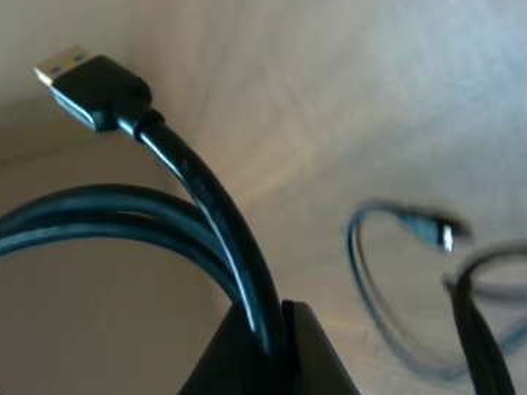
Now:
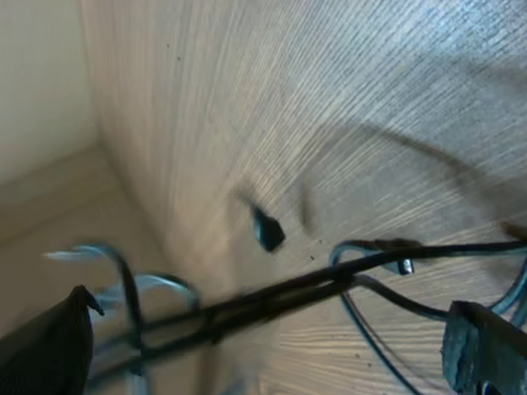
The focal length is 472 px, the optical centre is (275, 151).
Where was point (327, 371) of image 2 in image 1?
hidden
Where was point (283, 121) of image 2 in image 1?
[349, 90]
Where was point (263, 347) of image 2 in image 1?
hidden
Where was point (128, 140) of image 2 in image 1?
[161, 79]
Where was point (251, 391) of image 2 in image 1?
hidden
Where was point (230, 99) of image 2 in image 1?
[291, 57]
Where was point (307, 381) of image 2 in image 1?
hidden
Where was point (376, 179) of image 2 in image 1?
[443, 168]
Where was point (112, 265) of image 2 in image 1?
hidden
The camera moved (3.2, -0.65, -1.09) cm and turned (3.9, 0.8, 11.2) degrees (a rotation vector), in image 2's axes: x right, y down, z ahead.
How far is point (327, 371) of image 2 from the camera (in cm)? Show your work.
In image 1: hidden, so can't triangulate
Depth ≈ 48.6 cm
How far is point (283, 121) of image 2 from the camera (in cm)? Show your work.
In image 1: (349, 90)
Lens distortion: small
Corrected for the turn = (349, 90) rotated by (-3.9, -0.8, -11.2) degrees = (332, 110)
Shift in x = 332 − 283 = 49 px
Pixels from centre = 332 − 275 = 57 px
Depth = (focal length × move right − pixels from centre × move ahead) ÷ shift = (472 × 3.2 − 57 × (-1.09)) ÷ 49 = (1510.4 − (-62.13)) ÷ 49 = 1572.53 ÷ 49 = 32.1 cm
